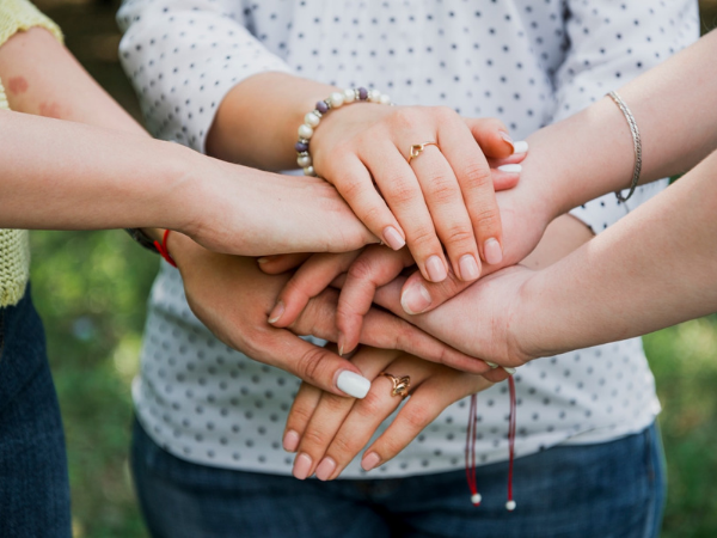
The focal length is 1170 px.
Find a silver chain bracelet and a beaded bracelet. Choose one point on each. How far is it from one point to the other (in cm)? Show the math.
Silver chain bracelet: at (633, 145), depth ≈ 65.0 cm
Beaded bracelet: at (325, 109), depth ≈ 65.5 cm
Offset in the image plane ≈ 17.2 cm
Depth offset = 65.5 − 65.0 = 0.5 cm
Total distance = √(offset in the image plane² + depth offset²) = √(17.2² + 0.5²) = 17.2 cm
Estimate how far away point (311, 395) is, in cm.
65.9
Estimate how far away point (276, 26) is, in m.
0.72
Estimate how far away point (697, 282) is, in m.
0.55
